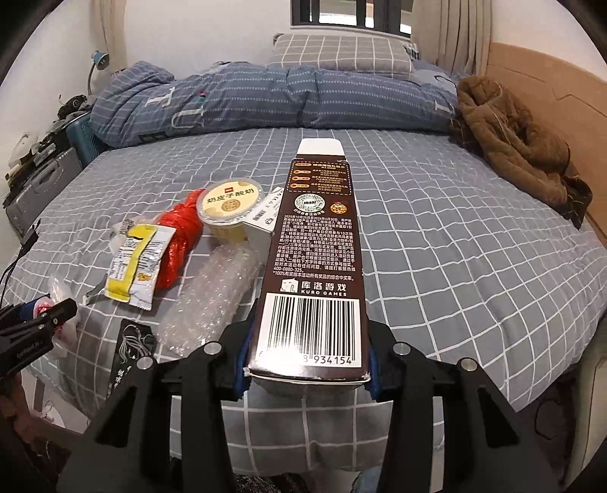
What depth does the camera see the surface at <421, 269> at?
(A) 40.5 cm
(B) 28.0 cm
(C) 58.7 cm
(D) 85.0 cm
B
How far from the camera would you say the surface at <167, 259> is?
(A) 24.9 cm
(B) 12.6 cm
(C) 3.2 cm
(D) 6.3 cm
A
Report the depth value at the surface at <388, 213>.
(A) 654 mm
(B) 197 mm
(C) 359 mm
C
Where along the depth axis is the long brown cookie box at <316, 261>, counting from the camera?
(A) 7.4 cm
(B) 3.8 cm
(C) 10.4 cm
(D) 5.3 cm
C
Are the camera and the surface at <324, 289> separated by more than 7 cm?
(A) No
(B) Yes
B
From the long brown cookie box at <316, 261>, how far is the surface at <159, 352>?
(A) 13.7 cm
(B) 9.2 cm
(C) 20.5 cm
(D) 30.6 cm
C
